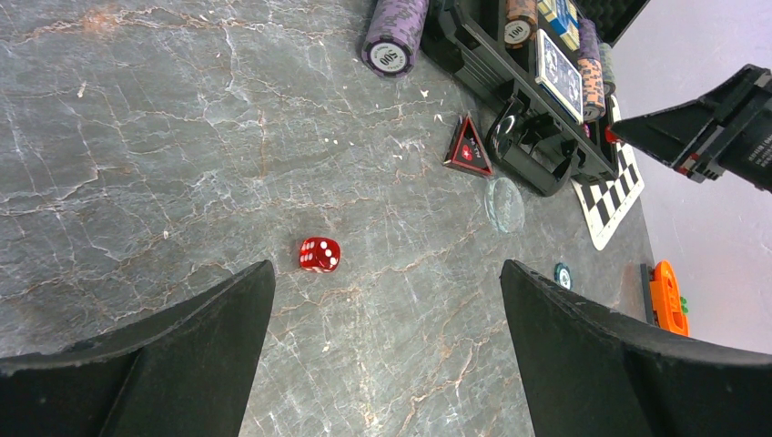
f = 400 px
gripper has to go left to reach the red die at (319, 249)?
yes
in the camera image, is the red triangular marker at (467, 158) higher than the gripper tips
Yes.
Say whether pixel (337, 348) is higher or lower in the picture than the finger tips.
In the picture, pixel (337, 348) appears lower than the finger tips.
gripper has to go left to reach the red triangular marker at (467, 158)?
no
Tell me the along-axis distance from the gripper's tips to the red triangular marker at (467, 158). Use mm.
Close to 189 mm.
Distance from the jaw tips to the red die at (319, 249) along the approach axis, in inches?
1.9 in forward.
